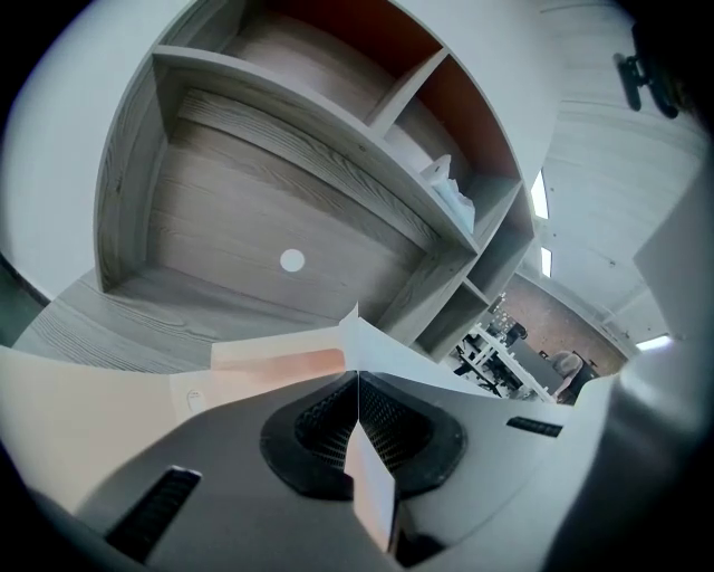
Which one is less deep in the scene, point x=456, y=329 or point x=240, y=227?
point x=240, y=227
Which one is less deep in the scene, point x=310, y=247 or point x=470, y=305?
point x=310, y=247
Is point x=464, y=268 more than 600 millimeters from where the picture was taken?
no
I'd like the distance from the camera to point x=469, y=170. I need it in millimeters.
334 millimeters
